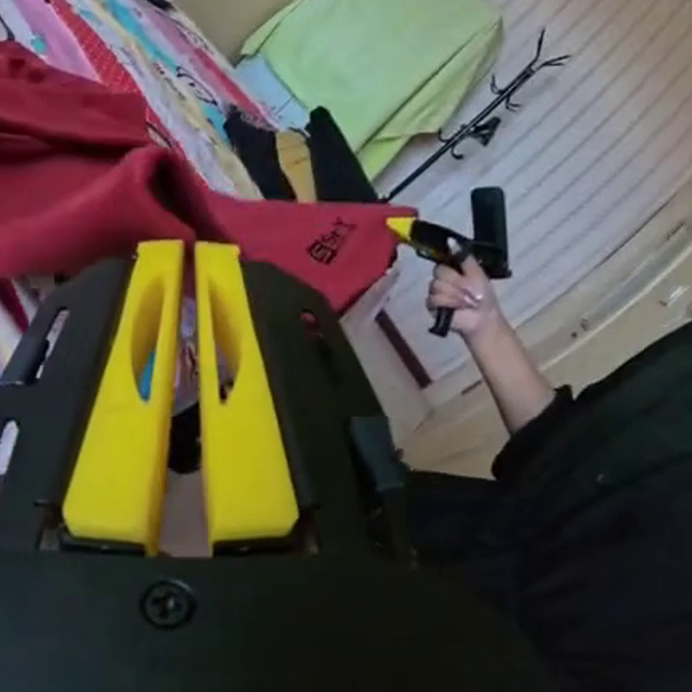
Is the distance from the camera to pixel (319, 433) smaller than the distance from the camera to the red shirt at (7, 140)? (yes/no)
yes

Determine whether pixel (471, 24) is positioned at a distance of less than 0.98 m from the camera. (yes/no)
no

Which of the two, pixel (359, 103) or pixel (455, 399), is further from the camera? Answer in a sentence.
Ranking pixel (359, 103) and pixel (455, 399) by depth, the farther comes out as pixel (455, 399).

